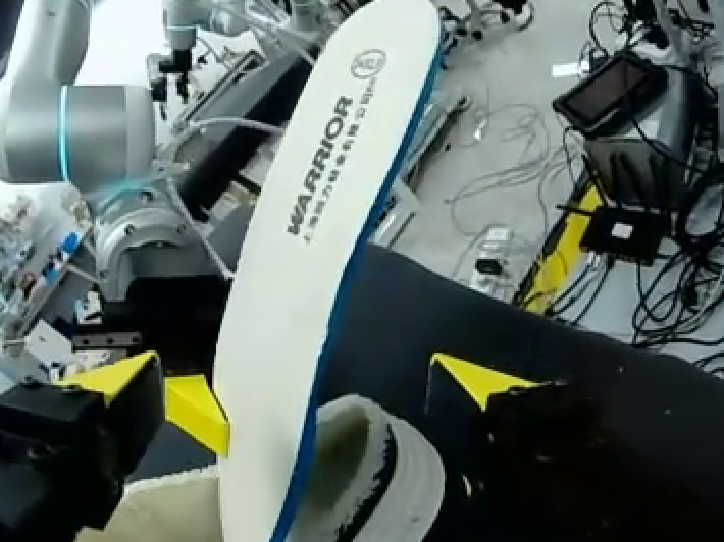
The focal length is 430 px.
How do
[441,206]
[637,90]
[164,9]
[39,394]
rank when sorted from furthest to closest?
[441,206], [164,9], [637,90], [39,394]

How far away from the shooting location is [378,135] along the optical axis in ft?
0.398

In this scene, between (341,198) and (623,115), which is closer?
(341,198)

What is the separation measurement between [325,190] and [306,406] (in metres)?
0.068

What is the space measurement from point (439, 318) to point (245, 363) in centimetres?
13.5

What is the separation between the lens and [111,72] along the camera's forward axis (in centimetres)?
343.3

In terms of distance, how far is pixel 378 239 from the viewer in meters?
1.690

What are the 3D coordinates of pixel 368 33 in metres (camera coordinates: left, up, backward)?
(-0.004, 0.083, -0.136)

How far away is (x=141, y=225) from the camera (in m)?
0.310

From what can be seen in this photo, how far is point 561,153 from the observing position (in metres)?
1.319

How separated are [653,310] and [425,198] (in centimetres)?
108.0

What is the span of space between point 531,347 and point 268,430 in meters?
0.136

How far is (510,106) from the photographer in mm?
1652

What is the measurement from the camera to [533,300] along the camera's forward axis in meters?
1.055

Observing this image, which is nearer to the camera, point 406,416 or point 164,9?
point 406,416

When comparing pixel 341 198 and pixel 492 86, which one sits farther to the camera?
pixel 492 86

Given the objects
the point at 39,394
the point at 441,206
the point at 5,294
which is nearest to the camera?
the point at 39,394

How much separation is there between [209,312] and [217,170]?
41.36 inches

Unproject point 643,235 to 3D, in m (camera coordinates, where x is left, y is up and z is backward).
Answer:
(-0.649, 0.054, -0.835)

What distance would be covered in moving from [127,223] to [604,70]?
104.4cm

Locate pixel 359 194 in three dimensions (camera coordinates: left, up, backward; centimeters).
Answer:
(0.0, 2.2, -12.2)

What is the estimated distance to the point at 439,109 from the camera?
5.769 ft

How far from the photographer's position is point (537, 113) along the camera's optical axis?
1.517 m
